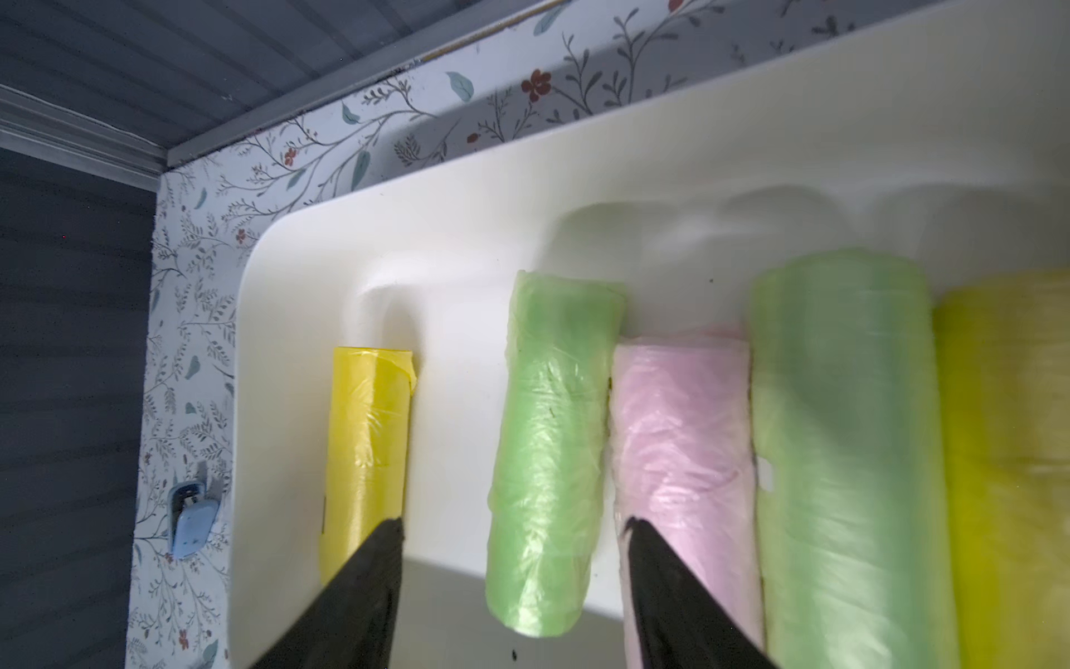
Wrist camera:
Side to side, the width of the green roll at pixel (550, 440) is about 4.7 centimeters.
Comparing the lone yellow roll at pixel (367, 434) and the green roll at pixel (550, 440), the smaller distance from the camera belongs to the green roll.
